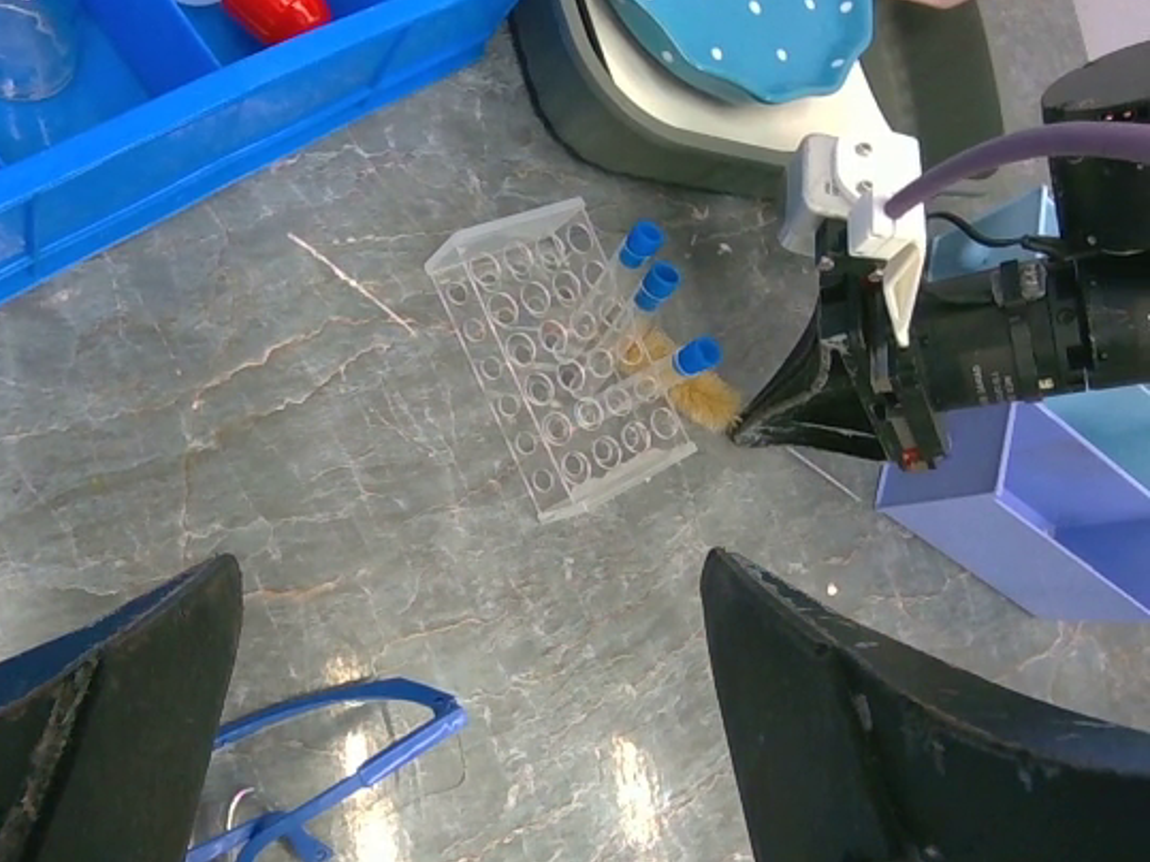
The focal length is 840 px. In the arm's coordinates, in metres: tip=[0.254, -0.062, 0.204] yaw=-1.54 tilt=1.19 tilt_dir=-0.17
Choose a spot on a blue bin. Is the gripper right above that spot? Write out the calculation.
Blue bin: pixel (176, 107)
Spot straight below the gripper: (252, 632)
Offset right in the image ~ -0.051 m
Offset up in the image ~ 0.153 m
Image right, in the arm's axes = (cos(yaw), sin(yaw)) = (cos(-1.54), sin(-1.54)) = (0.031, -1.000)
Image up, in the arm's axes = (-sin(yaw), cos(yaw)) = (1.000, 0.031)
Move = offset right * image right + offset up * image up = -0.051 * (0.031, -1.000) + 0.153 * (1.000, 0.031) = (0.151, 0.056) m
New position = tip + move = (0.254, -0.062) + (0.151, 0.056) = (0.405, -0.006) m
Distance to move = sqrt(0.151**2 + 0.056**2) = 0.161 m
Lined up (within 0.02 m)? 0.161 >= 0.02, so no
